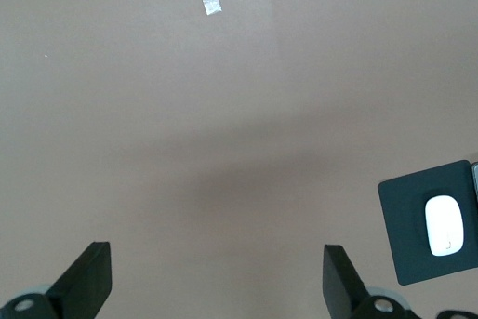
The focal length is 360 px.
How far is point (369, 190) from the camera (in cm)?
62.2
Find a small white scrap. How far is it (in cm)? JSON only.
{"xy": [211, 3], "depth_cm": 56.6}
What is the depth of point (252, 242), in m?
0.637
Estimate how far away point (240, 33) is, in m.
0.574
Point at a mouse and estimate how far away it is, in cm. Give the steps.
Position in the image: (444, 225)
Endpoints: (427, 227), (462, 223)
Span in the image = sqrt((462 - 427)**2 + (227 - 223)**2) = 35 px
Actual span ~ 6.1 cm
Depth = focal length * actual span / span in the image = 360 * 6.1 / 35 = 62.7 cm
